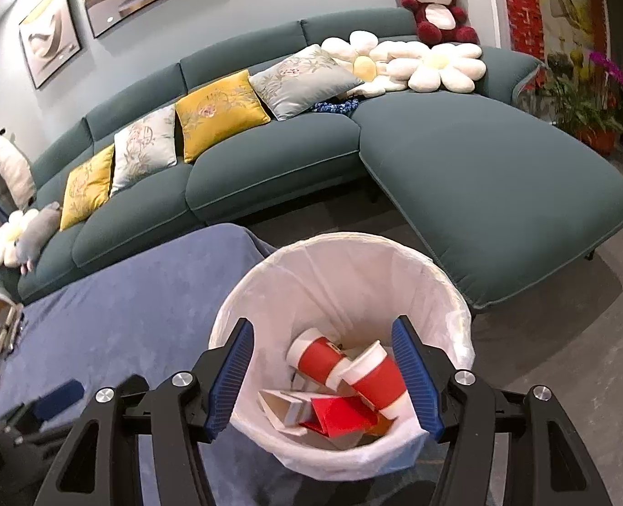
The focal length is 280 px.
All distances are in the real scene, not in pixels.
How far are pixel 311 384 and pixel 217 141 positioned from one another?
111.3 cm

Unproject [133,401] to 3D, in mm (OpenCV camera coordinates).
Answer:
(-60, 49, 71)

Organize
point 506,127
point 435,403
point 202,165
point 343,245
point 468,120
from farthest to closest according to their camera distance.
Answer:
point 202,165, point 468,120, point 506,127, point 343,245, point 435,403

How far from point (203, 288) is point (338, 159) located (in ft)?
2.386

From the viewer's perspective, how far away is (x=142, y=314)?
0.456m

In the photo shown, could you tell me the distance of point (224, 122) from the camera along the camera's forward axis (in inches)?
44.38

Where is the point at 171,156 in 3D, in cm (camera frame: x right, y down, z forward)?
(-66.8, -45.4, 116.7)

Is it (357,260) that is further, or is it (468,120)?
(468,120)

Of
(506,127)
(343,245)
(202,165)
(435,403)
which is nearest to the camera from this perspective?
(435,403)

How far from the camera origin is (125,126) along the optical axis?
1.276 metres

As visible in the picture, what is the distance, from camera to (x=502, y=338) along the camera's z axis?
25.87 inches

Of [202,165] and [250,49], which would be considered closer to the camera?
[202,165]

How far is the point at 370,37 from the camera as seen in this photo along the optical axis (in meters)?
1.190

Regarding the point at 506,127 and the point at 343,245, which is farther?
the point at 506,127

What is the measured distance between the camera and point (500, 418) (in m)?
0.059

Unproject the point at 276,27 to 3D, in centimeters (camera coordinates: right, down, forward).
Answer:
(-21.1, -126.2, 119.8)

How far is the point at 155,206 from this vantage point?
997mm

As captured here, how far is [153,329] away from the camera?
1.387ft

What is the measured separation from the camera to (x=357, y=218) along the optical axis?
1198 mm

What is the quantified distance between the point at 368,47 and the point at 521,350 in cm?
153.5

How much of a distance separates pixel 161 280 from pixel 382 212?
0.931 meters

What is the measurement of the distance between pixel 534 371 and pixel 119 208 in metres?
1.641

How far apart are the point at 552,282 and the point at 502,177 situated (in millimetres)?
501
